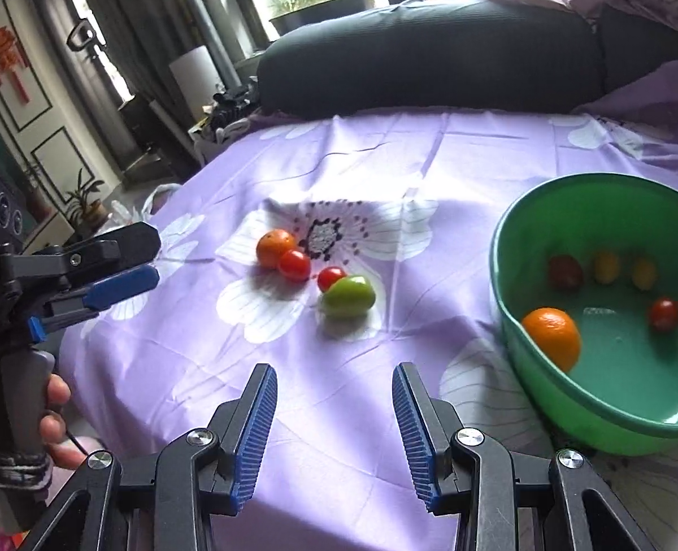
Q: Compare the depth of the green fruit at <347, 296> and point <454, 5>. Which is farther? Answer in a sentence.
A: Point <454, 5>, it's more distant.
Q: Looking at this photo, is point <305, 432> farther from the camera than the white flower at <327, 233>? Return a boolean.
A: false
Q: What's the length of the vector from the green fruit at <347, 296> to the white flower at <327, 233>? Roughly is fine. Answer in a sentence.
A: The distance is about 10 cm.
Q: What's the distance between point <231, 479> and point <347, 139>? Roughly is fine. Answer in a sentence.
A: It's about 53 cm.
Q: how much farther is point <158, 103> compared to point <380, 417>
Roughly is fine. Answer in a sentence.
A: I'd say 104 cm.
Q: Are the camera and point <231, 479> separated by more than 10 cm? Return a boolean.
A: false
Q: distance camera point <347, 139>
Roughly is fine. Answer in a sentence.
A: It's about 53 cm away.
